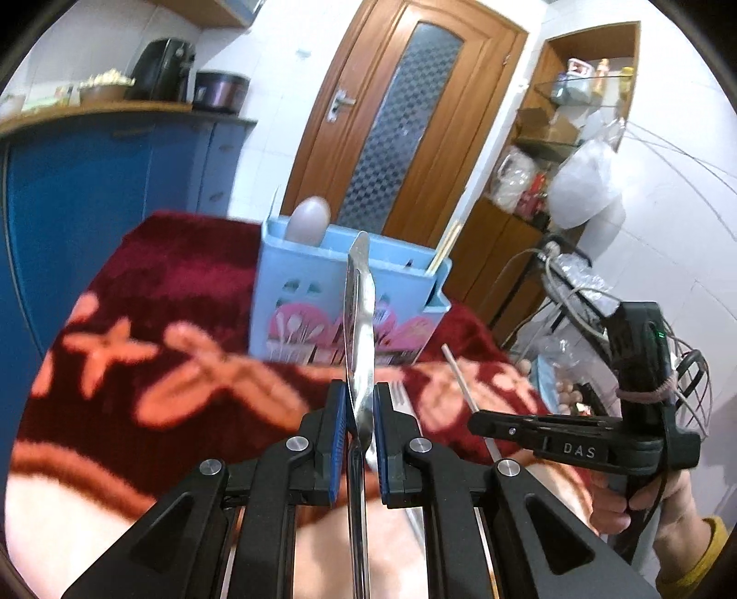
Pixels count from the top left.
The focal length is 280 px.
Operator: Which sits closer to the camera, the metal spoon seen at <360, 323> or the blue box seen at <323, 300>, in this frame?
(A) the blue box (B) the metal spoon
Robot: B
Operator: I'd like to know the distance between the blue box seen at <323, 300> and the metal spoon seen at <360, 323>.
(A) 100mm (B) 46mm (C) 215mm
Robot: A
Operator: If you measured from the camera, would point <155, 386> or point <448, 220> be closer?
(A) point <448, 220> (B) point <155, 386>
Robot: B
Operator: Quick one: depth of point <338, 296>?
(A) 224mm (B) 114mm
Robot: A
Operator: Compute the norm of the vector from point <127, 287> to point <247, 485>.
(A) 294mm (B) 590mm (C) 146mm
Robot: A
Operator: How far does the camera sit from point <247, 485>?
(A) 19mm (B) 64mm (C) 35mm
Robot: B
